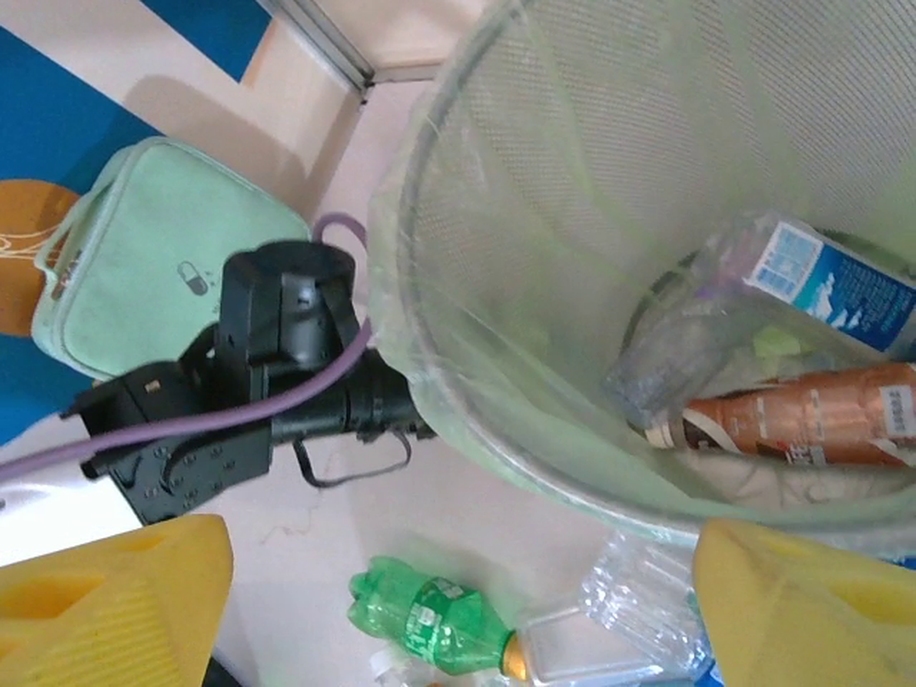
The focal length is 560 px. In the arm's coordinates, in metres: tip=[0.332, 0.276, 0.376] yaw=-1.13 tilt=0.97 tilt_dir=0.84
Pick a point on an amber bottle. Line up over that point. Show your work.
Amber bottle: at (802, 415)
Going straight down, the gripper lands at: (717, 574)
Error right in the picture ≈ 0.068 m
Error up in the picture ≈ 0.087 m
Picture right, in the arm's axes = (cos(yaw), sin(yaw)) = (cos(-1.13), sin(-1.13)) = (0.427, -0.904)
Picture up, in the arm's axes = (-sin(yaw), cos(yaw)) = (0.904, 0.427)
Move = error right * picture right + error up * picture up = 0.068 * (0.427, -0.904) + 0.087 * (0.904, 0.427) = (0.108, -0.024) m
New position = tip + move = (0.332, 0.276) + (0.108, -0.024) = (0.440, 0.252) m
Length of the move = sqrt(0.108^2 + (-0.024)^2) = 0.111 m
Lined up to begin with (within 0.02 m)? 0.111 >= 0.02, so no
